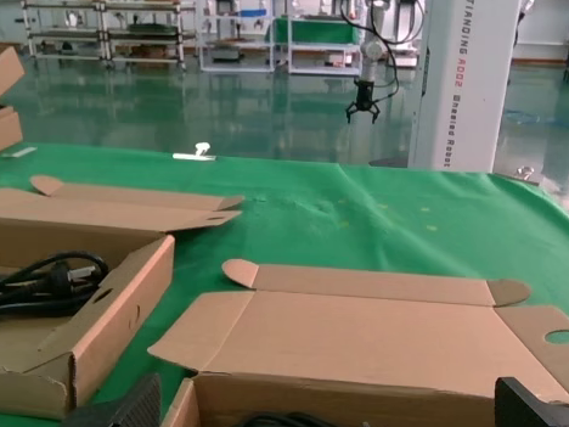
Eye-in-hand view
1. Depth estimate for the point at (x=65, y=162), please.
About 0.786 m.
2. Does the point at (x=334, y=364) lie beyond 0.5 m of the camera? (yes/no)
No.
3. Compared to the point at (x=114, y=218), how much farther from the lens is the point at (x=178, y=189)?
About 0.178 m.
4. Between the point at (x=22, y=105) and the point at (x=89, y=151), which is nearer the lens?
The point at (x=89, y=151).
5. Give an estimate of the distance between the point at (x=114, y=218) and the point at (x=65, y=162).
About 0.327 m.
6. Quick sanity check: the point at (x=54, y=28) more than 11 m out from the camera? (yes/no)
No.
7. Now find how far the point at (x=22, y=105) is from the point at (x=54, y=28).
About 2.065 m.
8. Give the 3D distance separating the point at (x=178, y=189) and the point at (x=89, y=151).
About 0.235 m.
